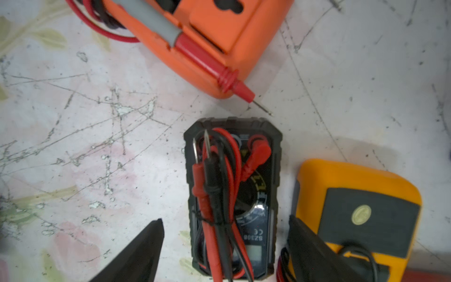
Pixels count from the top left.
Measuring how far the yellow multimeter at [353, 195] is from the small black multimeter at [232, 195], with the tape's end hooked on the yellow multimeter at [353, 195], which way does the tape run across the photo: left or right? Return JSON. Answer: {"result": "left"}
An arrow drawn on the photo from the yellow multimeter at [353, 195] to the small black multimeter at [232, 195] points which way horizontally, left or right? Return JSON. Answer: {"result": "left"}
